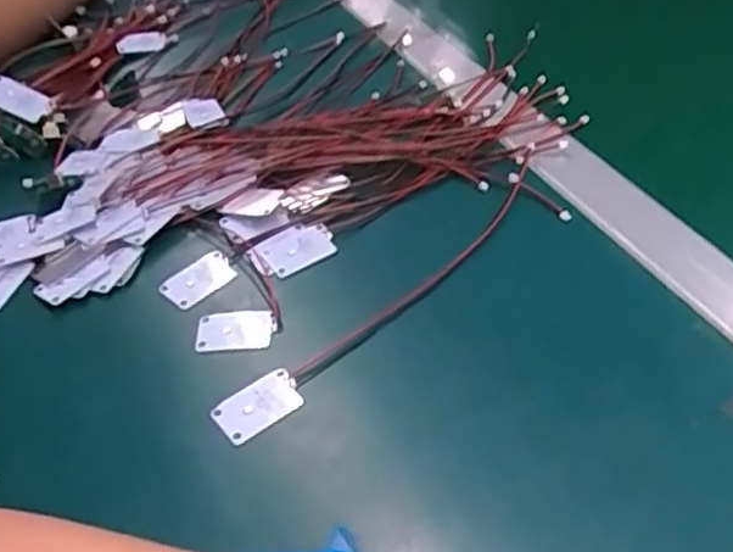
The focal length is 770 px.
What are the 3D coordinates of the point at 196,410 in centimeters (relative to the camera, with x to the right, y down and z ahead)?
(-7.7, 6.1, 35.0)

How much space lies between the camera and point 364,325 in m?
0.377

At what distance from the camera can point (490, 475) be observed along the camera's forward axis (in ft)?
1.019

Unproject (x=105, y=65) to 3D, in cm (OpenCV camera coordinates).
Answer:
(-19.3, -15.5, 57.6)

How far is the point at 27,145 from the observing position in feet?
1.622

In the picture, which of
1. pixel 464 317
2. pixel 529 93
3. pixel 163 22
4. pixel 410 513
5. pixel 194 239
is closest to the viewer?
pixel 410 513

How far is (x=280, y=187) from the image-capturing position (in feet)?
1.513

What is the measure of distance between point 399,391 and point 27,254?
0.731 ft

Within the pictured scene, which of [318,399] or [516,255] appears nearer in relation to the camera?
[318,399]

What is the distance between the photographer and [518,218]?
432 millimetres

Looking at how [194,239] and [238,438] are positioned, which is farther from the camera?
[194,239]

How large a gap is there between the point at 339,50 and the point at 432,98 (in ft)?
0.334

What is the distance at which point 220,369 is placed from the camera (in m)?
0.367

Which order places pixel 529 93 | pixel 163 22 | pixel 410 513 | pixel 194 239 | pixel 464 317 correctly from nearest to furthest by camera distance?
pixel 410 513 < pixel 464 317 < pixel 194 239 < pixel 529 93 < pixel 163 22

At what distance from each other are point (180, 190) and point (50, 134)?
11.4cm

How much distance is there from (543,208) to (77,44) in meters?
0.368

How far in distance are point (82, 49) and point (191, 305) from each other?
0.276m

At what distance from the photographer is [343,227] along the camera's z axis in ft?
1.440

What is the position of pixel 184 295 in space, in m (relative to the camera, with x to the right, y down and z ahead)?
(-0.094, 0.010, 0.404)

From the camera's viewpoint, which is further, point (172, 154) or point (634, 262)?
point (172, 154)

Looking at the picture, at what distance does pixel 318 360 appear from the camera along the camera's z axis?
367 mm

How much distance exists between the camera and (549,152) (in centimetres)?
47.6

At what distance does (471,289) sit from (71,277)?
21.0 centimetres
